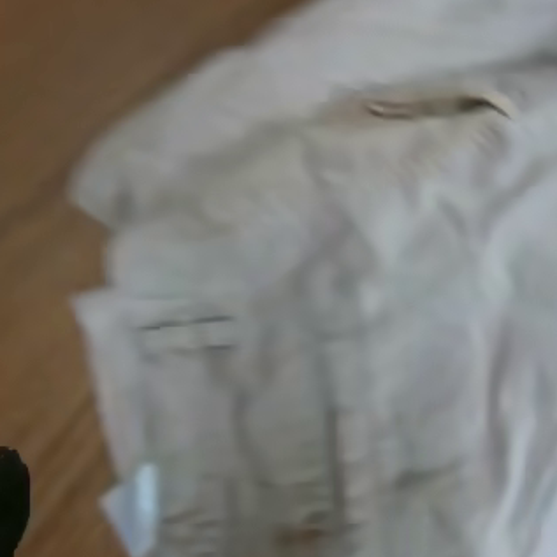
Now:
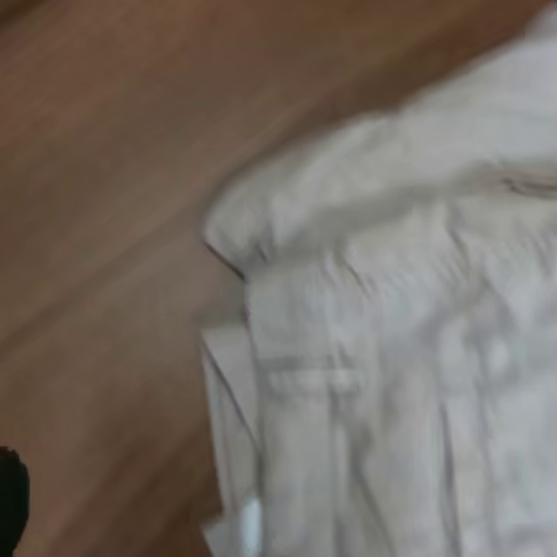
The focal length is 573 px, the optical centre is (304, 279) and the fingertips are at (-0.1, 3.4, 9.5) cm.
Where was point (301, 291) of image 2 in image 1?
[164, 248]
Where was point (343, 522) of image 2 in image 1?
[233, 479]
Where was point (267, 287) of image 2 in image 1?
[126, 247]
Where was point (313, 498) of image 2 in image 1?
[200, 457]
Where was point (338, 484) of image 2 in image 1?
[224, 441]
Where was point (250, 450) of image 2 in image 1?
[139, 415]
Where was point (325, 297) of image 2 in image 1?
[190, 251]
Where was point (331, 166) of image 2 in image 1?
[191, 111]
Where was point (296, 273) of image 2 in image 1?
[156, 229]
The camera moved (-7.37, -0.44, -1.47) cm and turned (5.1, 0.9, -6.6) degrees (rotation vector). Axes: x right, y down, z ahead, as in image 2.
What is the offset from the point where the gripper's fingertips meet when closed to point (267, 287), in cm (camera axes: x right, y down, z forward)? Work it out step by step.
Match in image 1: (126, 247)
Lens distortion: small
With the camera's turn undone = (126, 247) rotated by (-5.1, -0.9, 6.6) degrees = (119, 277)
Parallax in x = 119 − 267 = -148 px
Pixels from centre = 119 − 304 = -185 px
Depth = (focal length × move right − pixels from centre × move ahead) / parallax = (573 × (-7.37) − (-185) × (-1.47)) / (-148) = (-4223.01 − 271.95) / (-148) = -4494.96 / (-148) = 30.4 cm
Right of the camera = (x − centre x) × depth / focal length = (267 − 304) × 30.4 / 573 = -2.0 cm
Down from the camera = (y − centre y) × depth / focal length = (287 − 279) × 30.4 / 573 = 0.4 cm
From the fingertips = (right, down, depth) − fingertips = (-2.0, 0.4, 30.4) − (-0.1, 3.4, 9.5) = (-1.9, -3.0, 20.9) cm
Would closing now pinch that exact spot? no
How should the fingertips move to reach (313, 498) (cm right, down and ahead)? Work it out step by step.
Match in image 1: (200, 457)
Lens distortion: small
With the camera's turn undone = (200, 457) rotated by (-5.1, -0.9, 6.6) degrees = (164, 501)
Parallax in x = 164 − 313 = -149 px
Pixels from centre = 164 − 304 = -140 px
Depth = (focal length × move right − pixels from centre × move ahead) / parallax = (573 × (-7.37) − (-140) × (-1.47)) / (-149) = (-4223.01 − 205.8) / (-149) = -4428.81 / (-149) = 29.7 cm
Right of the camera = (x − centre x) × depth / focal length = (313 − 304) × 29.7 / 573 = 0.5 cm
Down from the camera = (y − centre y) × depth / focal length = (498 − 279) × 29.7 / 573 = 11.4 cm
From the fingertips = (right, down, depth) − fingertips = (0.5, 11.4, 29.7) − (-0.1, 3.4, 9.5) = (0.6, 8.0, 20.2) cm
Would closing now pinch that exact spot? no
